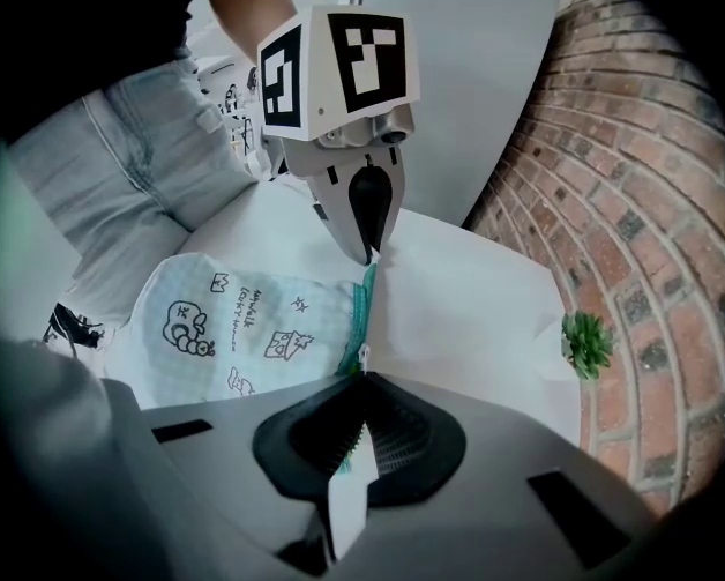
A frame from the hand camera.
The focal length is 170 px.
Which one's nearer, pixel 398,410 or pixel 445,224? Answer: pixel 398,410
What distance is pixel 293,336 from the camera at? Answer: ~10.6 centimetres
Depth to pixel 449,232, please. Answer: ~24.3 centimetres
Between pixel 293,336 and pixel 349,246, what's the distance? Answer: ~9.4 centimetres
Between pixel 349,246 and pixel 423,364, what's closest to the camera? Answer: pixel 423,364
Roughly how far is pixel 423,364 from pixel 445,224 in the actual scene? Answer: ~22.0 centimetres
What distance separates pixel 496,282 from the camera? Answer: ~20.0 centimetres
